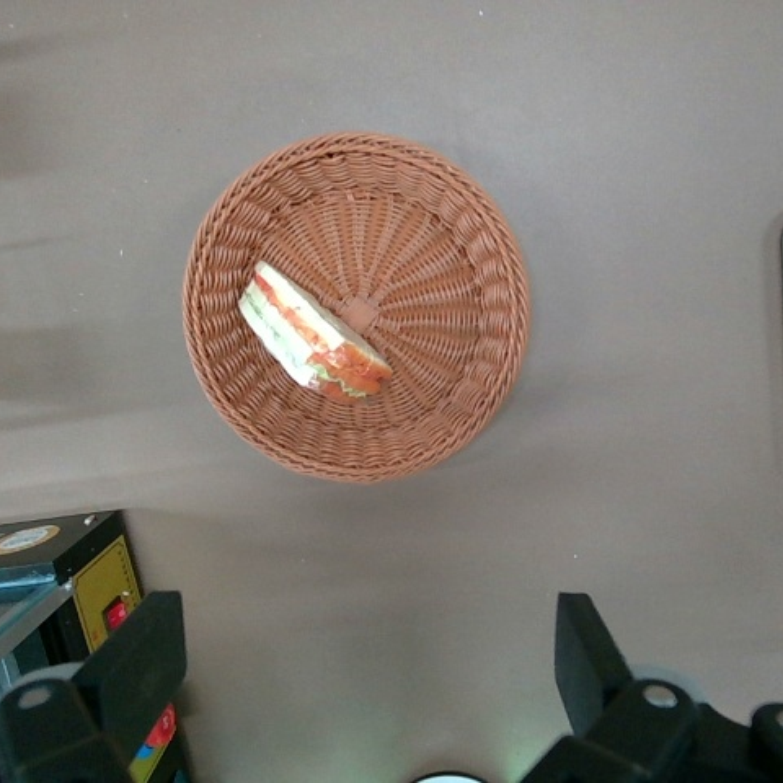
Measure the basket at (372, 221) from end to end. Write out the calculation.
Physical size ≈ 29.2 cm
Edge pixels: (357, 134), (357, 482)
Apparent size = 482 − 134 = 348 px
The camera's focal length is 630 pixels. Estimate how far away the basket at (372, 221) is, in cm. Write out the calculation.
Distance from the camera = focal length × physical size ÷ apparent size = 630 × 29.2 ÷ 348 = 52.9 cm
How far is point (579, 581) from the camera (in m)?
0.642
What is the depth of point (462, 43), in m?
0.536
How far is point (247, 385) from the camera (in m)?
0.580
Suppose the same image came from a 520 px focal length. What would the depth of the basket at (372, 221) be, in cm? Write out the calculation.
Distance from the camera = focal length × physical size ÷ apparent size = 520 × 29.2 ÷ 348 = 43.6 cm
